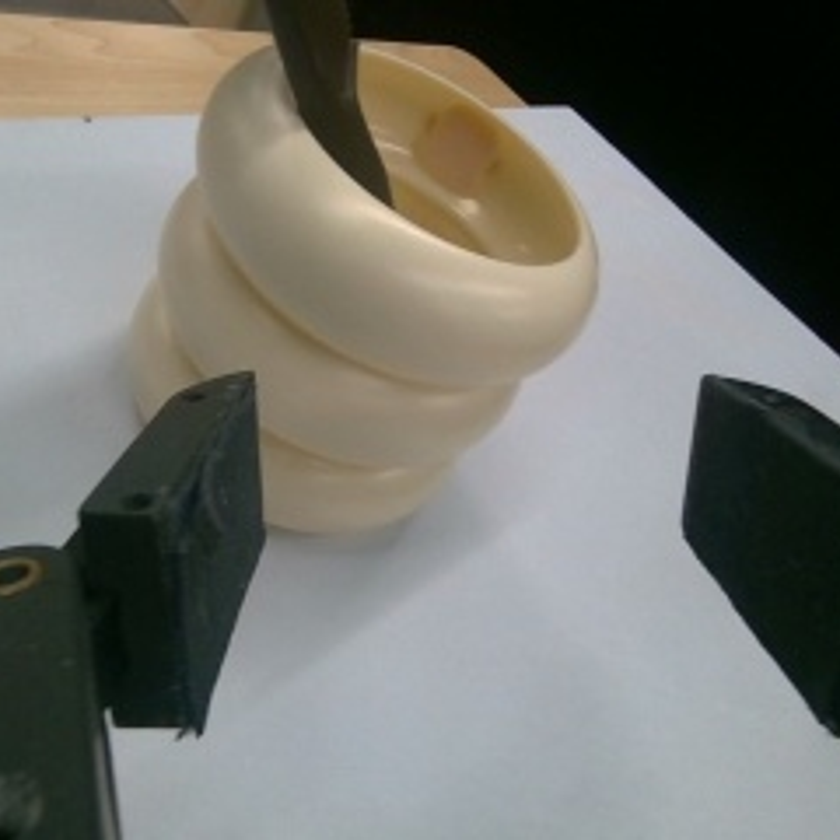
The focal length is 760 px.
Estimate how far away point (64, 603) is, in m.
0.066
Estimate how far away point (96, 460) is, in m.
0.200
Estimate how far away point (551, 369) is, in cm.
33.2
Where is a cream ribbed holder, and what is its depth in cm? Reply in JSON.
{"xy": [390, 309], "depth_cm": 15.2}
